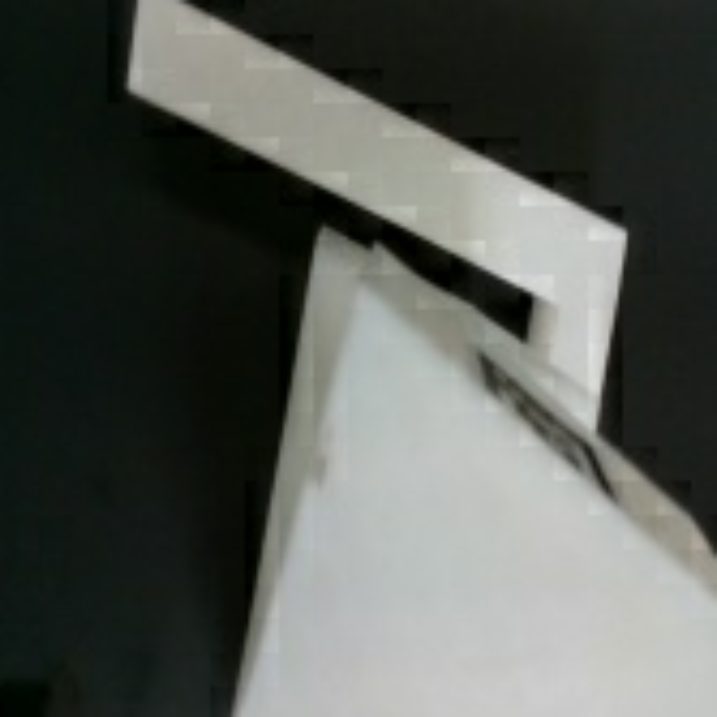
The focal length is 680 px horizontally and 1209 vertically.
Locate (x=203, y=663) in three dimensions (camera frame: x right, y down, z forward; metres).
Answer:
(-0.060, 0.067, 0.266)

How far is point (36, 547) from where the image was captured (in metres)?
0.26

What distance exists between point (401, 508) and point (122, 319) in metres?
0.20

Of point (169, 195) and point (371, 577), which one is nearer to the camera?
point (371, 577)

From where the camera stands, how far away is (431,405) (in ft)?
0.27

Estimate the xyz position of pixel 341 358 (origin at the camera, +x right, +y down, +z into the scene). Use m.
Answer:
(-0.002, 0.000, 0.083)

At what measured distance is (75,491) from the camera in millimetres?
260

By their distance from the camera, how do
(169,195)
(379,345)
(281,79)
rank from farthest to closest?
1. (169,195)
2. (281,79)
3. (379,345)

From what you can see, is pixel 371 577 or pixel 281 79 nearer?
pixel 371 577

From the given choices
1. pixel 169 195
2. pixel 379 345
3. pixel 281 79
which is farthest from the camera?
pixel 169 195

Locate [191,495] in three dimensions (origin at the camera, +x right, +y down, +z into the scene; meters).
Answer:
(-0.064, 0.030, 0.262)

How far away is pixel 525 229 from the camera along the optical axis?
0.23 metres

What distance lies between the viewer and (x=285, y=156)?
0.23 metres

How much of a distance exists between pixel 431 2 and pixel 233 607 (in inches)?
5.91

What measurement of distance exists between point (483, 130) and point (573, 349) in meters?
0.06

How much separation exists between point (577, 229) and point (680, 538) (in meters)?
0.15

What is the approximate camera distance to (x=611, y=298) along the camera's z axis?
0.24 meters

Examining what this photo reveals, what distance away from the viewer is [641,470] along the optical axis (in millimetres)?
269

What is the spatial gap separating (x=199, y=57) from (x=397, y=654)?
16.5 cm

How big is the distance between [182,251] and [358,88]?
74 mm

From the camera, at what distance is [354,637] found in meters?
0.09

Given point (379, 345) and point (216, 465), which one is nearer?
point (379, 345)

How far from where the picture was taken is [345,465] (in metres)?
0.08
